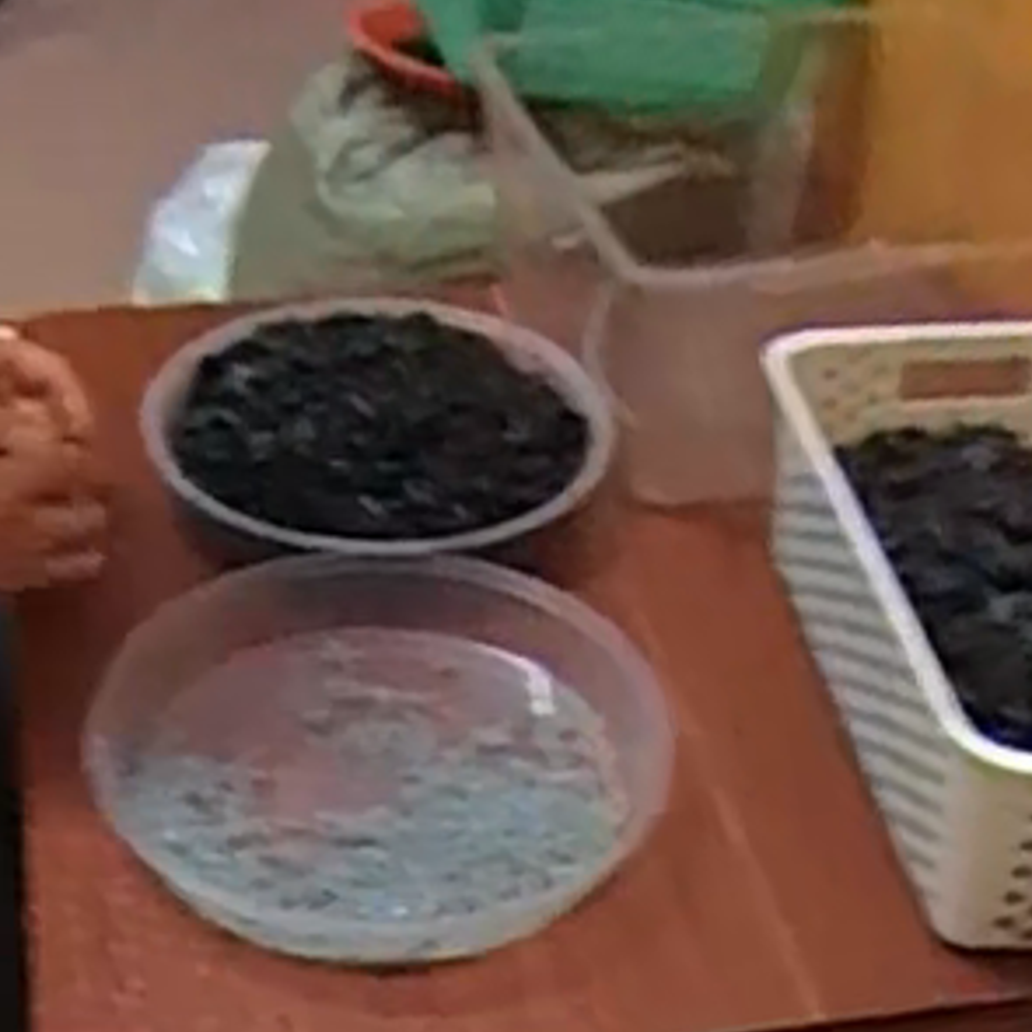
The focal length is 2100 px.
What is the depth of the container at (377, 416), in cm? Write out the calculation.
Edge pixels: (142, 436), (611, 413)
Real size ≈ 23.5 cm
Size in the image = √((611 - 142)² + (436 - 413)²) = 470 px
Depth = focal length × real size / size in the image = 2100 × 23.5 / 470 = 105.0 cm
